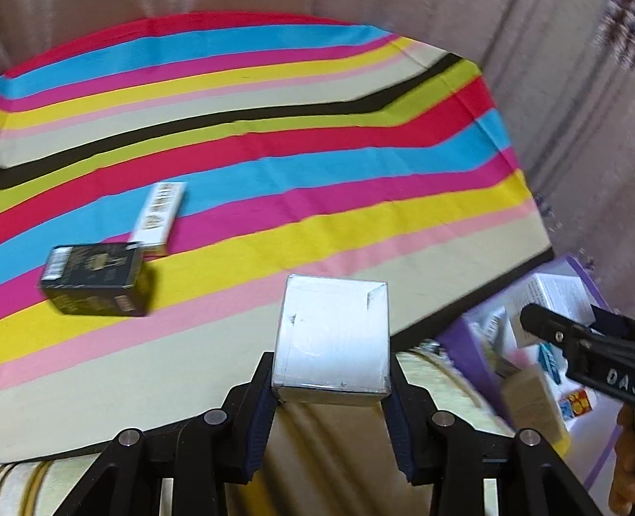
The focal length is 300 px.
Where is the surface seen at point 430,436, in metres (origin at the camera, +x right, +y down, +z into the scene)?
(0.030, 0.048, 0.066)

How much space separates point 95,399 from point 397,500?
18.7 cm

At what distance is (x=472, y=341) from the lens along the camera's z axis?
0.214 m

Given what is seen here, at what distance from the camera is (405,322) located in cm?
21.9

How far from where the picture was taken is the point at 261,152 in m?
0.329

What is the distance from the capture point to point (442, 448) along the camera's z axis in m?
0.060

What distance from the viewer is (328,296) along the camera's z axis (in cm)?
11.0

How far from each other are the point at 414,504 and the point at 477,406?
8.6 centimetres

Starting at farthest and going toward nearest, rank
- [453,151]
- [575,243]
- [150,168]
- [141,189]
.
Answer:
[575,243], [453,151], [150,168], [141,189]

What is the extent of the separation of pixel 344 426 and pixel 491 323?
0.923 ft

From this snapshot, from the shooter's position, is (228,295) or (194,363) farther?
(228,295)

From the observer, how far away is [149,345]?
0.561 feet

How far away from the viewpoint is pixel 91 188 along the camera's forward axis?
251 millimetres

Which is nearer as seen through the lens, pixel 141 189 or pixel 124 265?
pixel 124 265

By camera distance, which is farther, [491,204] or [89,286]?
[491,204]

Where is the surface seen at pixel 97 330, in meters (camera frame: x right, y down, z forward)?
(-0.158, 0.049, 0.166)

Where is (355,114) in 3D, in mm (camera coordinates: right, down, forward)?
(61, -236, 448)

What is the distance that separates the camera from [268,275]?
0.732 feet

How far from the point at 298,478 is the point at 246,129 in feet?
1.241

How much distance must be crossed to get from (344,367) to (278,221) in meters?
0.185

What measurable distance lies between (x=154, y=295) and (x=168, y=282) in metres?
0.015

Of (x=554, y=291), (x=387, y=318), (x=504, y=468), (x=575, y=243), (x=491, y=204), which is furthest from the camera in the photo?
(x=575, y=243)

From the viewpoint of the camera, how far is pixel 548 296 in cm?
14.0
